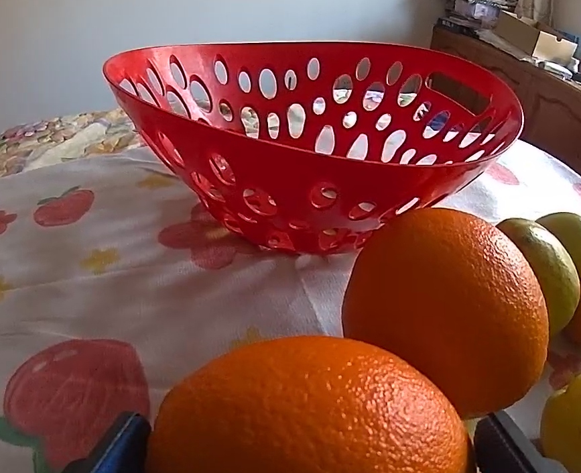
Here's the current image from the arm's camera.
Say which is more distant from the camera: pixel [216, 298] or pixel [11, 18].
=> Pixel [11, 18].
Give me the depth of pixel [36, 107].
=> 168.7 centimetres.
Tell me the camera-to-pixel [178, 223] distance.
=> 25.9 centimetres.
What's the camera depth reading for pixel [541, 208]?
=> 31.8 centimetres.
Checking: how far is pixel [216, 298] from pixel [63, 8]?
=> 193.2 centimetres.
